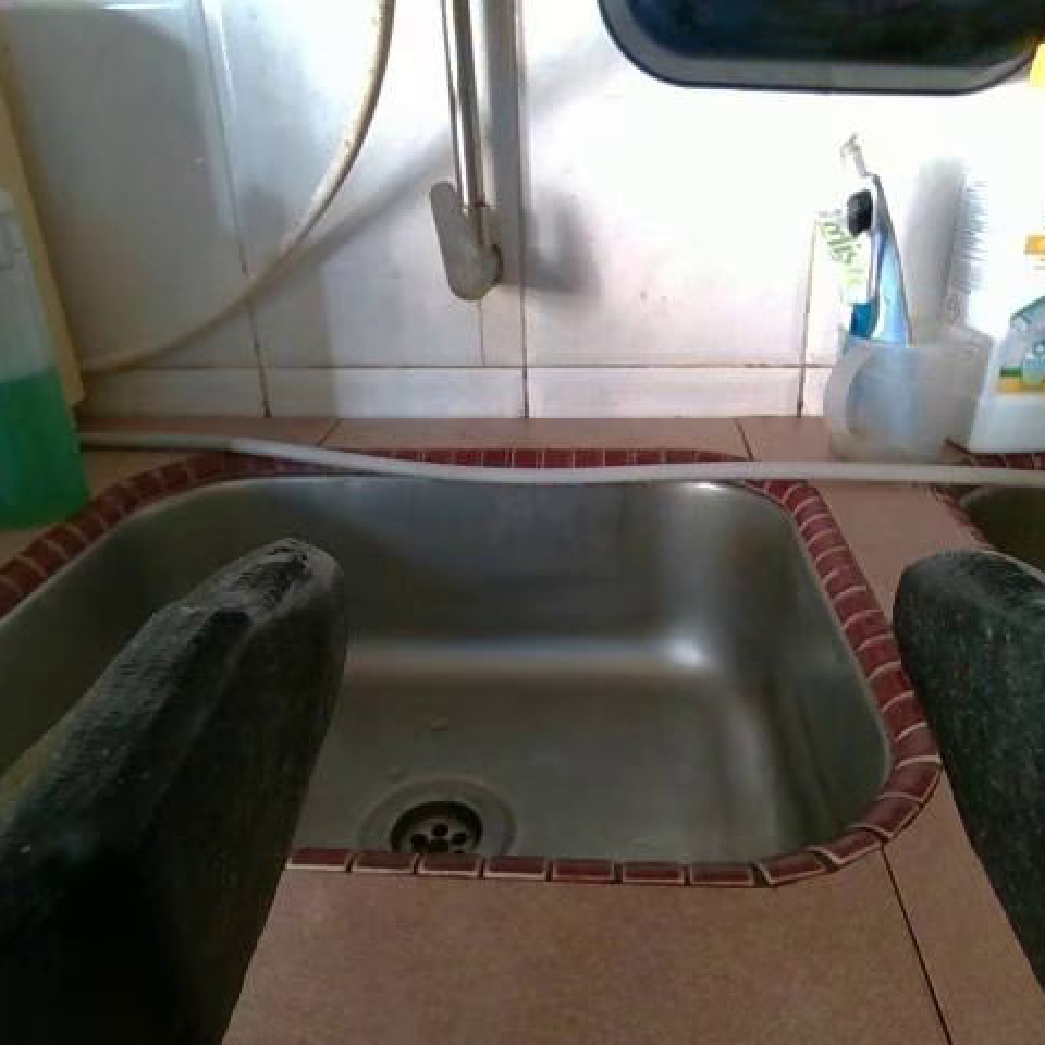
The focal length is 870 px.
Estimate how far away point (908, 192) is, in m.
0.535
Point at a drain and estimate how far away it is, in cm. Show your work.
Position in the image: (434, 826)
Opposite edges: (392, 827), (482, 827)
Span in pixels = 482 - 392 = 90 px
Actual span ~ 5.0 cm
Distance = focal length * actual span / span in pixels = 870 * 5.0 / 90 = 48.3 cm
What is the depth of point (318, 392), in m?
0.612
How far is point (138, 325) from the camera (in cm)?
59.9
